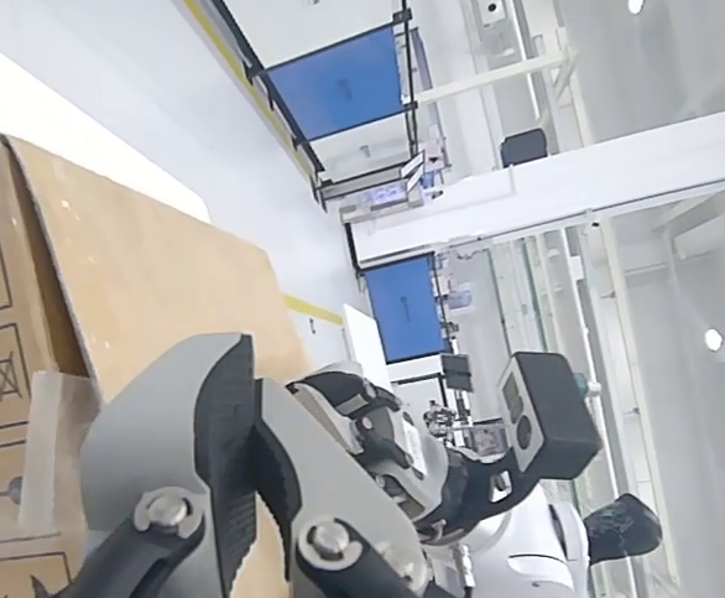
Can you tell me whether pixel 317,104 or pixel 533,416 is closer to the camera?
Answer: pixel 533,416
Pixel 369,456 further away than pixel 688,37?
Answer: no
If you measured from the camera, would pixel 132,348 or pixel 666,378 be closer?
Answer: pixel 132,348
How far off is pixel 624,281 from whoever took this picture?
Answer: about 596 centimeters
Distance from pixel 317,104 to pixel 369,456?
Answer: about 438 centimeters
